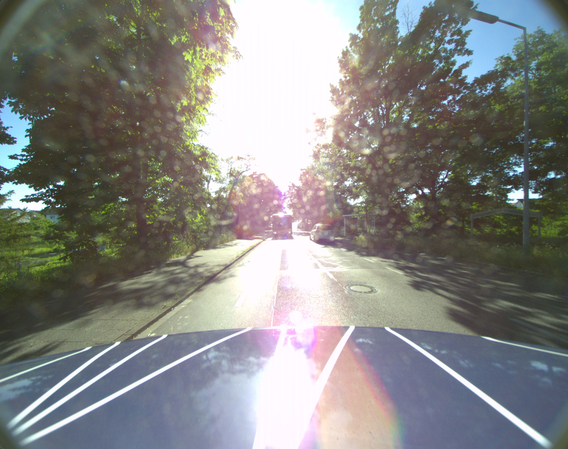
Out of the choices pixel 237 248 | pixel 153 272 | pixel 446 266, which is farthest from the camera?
pixel 237 248

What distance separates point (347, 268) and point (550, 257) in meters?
6.65

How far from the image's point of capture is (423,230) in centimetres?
2303

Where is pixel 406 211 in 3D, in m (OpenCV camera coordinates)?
(18.96, -2.30, 31.11)

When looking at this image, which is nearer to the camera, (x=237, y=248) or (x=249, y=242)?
(x=237, y=248)

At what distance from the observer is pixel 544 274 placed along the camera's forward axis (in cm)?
545

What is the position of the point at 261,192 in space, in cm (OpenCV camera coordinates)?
(-503, -736, 4269)

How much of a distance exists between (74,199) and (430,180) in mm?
23791

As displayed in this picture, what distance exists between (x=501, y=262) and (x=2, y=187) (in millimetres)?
13783

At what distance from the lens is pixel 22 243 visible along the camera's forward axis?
329 inches

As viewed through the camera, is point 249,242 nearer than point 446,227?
Yes

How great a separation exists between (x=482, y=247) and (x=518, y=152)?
7978 millimetres

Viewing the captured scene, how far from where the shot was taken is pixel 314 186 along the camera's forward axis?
28.4 metres

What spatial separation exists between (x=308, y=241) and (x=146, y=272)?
1412 cm

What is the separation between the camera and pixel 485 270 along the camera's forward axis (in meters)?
6.76

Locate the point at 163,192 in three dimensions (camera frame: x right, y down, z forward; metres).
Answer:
(-6.59, -1.84, 10.82)

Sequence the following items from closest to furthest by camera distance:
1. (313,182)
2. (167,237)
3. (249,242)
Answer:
(167,237) → (249,242) → (313,182)

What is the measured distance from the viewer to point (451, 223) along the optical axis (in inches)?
782

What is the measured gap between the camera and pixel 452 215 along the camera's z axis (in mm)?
20842

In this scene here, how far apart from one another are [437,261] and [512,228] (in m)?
21.3

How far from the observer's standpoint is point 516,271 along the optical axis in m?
6.17

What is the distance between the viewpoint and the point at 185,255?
33.1ft

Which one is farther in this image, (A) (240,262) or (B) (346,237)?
(B) (346,237)
